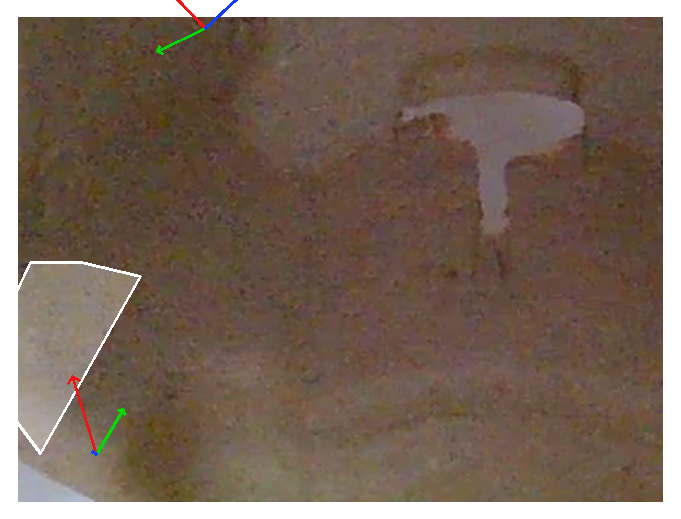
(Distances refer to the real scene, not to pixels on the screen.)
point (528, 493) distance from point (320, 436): 2 cm
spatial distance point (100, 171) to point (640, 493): 6 cm
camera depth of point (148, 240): 10 cm
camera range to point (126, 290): 9 cm
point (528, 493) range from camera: 8 cm
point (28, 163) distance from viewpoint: 8 cm
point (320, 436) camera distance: 8 cm
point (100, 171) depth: 9 cm
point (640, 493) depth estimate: 8 cm
